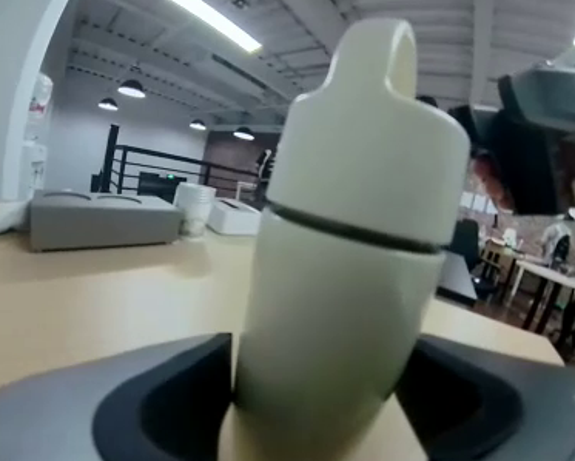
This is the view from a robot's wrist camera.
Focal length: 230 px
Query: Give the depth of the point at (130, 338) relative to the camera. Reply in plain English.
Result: The distance from the camera to the point at (130, 338) is 6.9 in.
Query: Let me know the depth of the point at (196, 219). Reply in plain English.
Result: From the lens, the point at (196, 219) is about 17.8 in away.
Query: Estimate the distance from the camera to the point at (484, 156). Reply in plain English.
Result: The point at (484, 156) appears at a camera distance of 4.9 in.
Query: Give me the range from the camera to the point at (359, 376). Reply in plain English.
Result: The z-distance from the camera to the point at (359, 376) is 2.2 in.
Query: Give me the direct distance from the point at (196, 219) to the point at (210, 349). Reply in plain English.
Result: The distance from the point at (196, 219) to the point at (210, 349) is 16.6 in.
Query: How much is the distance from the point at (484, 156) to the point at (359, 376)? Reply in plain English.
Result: Going straight from the point at (484, 156) to the point at (359, 376) covers 6.5 in.
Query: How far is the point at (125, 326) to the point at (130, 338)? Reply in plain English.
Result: The distance separating the point at (125, 326) and the point at (130, 338) is roughly 0.7 in.
